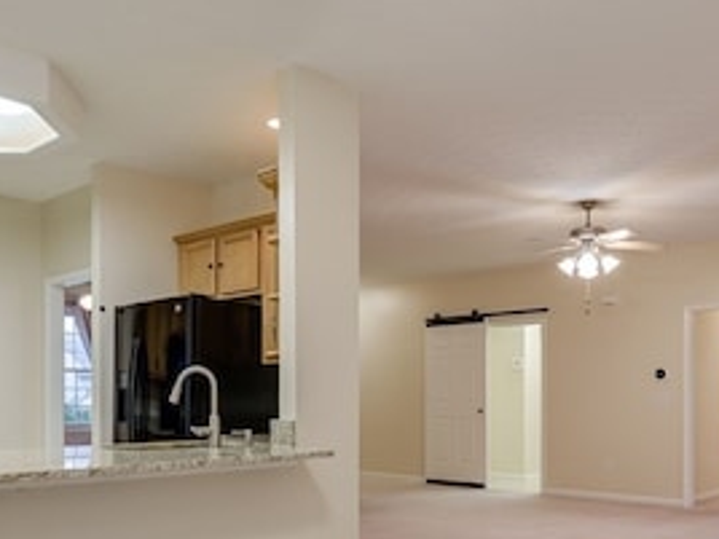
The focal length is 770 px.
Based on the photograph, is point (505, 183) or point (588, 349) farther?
point (588, 349)

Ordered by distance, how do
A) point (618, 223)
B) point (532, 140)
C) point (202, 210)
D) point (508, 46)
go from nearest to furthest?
point (508, 46) → point (532, 140) → point (202, 210) → point (618, 223)

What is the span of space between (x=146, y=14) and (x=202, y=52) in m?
0.37

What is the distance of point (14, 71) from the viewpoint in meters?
3.53

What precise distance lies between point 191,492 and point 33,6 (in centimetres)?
202

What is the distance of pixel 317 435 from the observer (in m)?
3.62

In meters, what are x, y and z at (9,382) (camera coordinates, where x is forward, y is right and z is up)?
(5.69, -2.61, -0.86)

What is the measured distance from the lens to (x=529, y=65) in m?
3.71

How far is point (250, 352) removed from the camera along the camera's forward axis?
4.55m

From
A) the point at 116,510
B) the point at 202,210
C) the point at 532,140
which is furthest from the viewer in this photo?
the point at 202,210

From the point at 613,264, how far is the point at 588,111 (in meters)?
2.70

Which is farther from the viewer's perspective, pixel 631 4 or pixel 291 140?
pixel 291 140

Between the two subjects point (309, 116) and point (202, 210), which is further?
point (202, 210)

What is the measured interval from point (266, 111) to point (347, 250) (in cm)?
93

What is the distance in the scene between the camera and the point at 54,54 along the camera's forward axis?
3589 millimetres

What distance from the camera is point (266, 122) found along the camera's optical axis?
14.4 feet

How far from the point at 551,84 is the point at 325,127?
1118 mm

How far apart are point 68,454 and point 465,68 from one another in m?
2.47

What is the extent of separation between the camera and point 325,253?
3775mm

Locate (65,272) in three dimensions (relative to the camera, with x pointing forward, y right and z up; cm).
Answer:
(571, -215, -5)

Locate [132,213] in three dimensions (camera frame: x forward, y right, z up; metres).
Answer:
(5.21, -1.50, 0.34)

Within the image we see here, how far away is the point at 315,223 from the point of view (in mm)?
3751

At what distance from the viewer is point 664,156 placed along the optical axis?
5.00 m
